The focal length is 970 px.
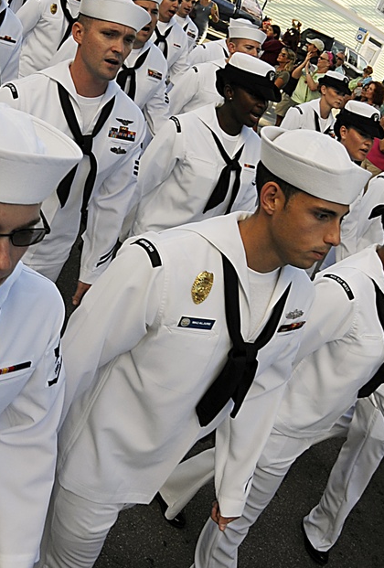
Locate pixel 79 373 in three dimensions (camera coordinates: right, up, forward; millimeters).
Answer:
(-446, -353, 3818)

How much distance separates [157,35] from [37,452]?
856 centimetres

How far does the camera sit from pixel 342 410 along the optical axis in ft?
17.8

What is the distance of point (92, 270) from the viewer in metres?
6.55

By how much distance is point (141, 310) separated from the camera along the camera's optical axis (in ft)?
12.5

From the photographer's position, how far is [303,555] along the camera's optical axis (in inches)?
254

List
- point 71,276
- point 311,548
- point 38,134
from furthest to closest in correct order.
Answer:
point 71,276
point 311,548
point 38,134

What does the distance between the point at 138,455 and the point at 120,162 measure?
267 cm

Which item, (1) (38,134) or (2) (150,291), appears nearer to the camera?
(1) (38,134)

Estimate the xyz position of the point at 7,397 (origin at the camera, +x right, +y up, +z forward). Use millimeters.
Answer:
(-598, -368, 3121)

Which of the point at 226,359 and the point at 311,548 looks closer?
the point at 226,359

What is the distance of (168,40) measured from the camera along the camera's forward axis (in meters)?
12.2

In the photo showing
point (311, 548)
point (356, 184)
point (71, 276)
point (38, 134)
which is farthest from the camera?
point (71, 276)

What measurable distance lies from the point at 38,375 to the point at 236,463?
1.48m

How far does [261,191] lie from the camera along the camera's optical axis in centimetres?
394

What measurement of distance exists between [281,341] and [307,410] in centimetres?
125

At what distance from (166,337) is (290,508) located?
343 cm

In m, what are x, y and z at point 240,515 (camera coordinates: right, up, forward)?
(0.22, -1.07, 4.56)

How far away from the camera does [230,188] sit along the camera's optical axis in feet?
22.6

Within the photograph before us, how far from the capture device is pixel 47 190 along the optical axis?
9.02 ft

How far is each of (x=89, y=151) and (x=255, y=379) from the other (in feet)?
7.81

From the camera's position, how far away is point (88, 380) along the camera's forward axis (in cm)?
388

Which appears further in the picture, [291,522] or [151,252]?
[291,522]
